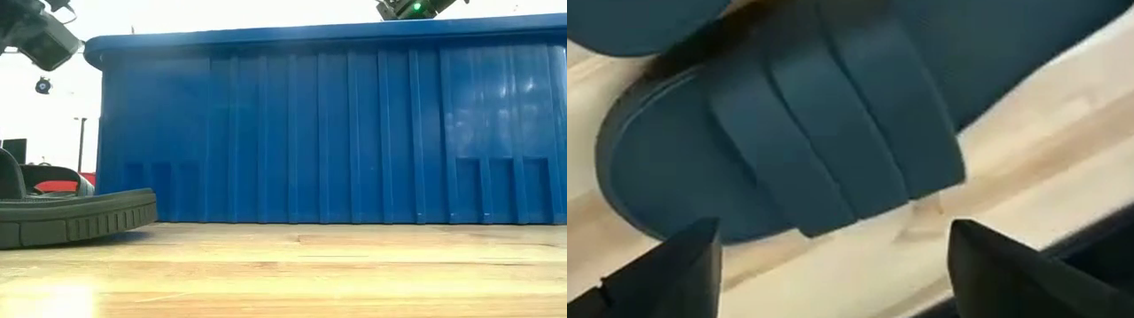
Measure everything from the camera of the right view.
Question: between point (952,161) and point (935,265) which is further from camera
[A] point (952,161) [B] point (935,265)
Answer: B

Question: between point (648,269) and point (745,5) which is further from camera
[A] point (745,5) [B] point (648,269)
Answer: A

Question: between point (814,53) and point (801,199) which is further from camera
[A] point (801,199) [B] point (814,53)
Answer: A

